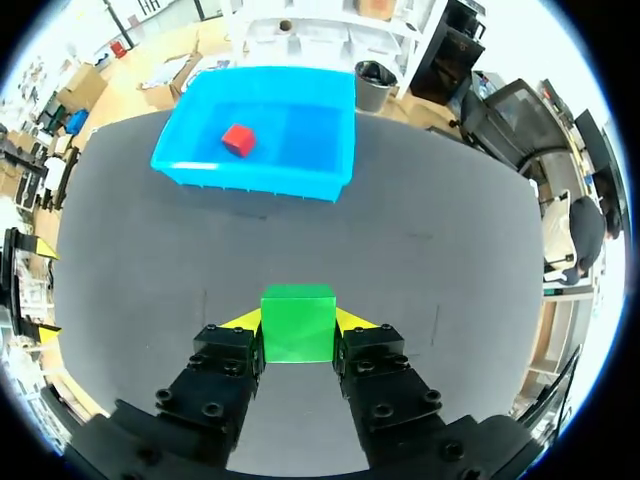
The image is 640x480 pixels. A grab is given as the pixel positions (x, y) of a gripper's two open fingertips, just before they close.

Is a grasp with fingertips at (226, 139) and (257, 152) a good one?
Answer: Yes

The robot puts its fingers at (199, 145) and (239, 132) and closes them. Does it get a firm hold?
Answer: No

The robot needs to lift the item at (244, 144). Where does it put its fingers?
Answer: [[218, 144], [266, 149]]

